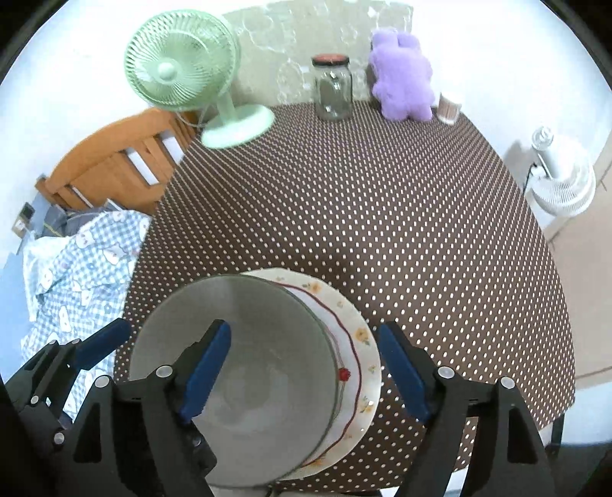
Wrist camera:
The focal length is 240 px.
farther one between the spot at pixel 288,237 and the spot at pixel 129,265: the spot at pixel 129,265
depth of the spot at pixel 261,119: 42.7 centimeters
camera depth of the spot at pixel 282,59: 38.1 centimeters
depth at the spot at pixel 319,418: 9.7 centimeters
